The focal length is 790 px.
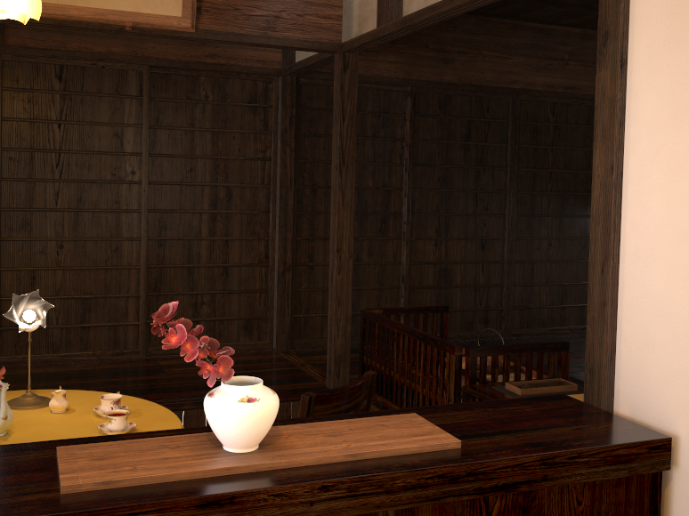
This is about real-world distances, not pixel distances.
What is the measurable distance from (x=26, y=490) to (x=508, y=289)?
5.20m

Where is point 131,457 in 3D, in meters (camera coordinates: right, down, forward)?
(-0.51, 0.48, 1.92)

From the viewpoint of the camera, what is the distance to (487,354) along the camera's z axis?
3.62 m

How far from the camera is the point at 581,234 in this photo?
22.2 feet

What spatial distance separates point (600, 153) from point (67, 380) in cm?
356

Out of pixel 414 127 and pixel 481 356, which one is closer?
pixel 481 356

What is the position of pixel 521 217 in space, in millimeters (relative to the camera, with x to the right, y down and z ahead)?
(1464, -336, 6524)

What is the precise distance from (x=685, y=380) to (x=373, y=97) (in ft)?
13.5

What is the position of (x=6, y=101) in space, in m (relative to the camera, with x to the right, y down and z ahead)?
(-2.15, -1.00, 4.99)

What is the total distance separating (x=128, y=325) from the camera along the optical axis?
5.42 m

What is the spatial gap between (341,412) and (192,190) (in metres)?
3.10

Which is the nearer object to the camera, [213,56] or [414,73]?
[213,56]

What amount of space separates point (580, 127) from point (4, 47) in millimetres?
4514

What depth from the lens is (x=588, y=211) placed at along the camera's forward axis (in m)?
6.78

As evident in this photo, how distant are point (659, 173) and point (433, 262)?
3.93m

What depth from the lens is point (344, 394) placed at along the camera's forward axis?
2786 mm

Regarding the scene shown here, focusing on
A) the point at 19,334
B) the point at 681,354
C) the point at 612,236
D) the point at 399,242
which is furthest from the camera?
the point at 399,242

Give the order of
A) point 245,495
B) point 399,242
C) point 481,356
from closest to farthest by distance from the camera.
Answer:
point 245,495 → point 481,356 → point 399,242

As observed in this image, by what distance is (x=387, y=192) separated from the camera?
6.10 m

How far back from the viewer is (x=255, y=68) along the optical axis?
18.2ft

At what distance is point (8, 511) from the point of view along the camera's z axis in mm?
1651

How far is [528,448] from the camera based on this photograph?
2125mm

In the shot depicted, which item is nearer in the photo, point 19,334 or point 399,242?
point 19,334
